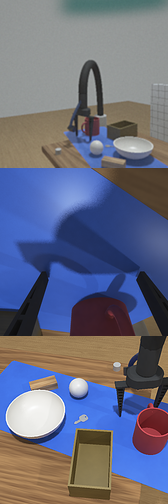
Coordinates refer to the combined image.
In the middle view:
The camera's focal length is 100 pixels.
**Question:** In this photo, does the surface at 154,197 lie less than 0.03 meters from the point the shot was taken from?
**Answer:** no

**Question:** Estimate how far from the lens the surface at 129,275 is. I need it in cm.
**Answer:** 10.8 centimeters

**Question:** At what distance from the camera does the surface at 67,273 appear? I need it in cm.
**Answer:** 10.4 centimeters

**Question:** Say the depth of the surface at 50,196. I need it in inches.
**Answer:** 2.4 inches

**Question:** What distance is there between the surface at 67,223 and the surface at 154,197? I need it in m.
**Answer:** 0.056 meters

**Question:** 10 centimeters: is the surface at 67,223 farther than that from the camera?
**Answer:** no

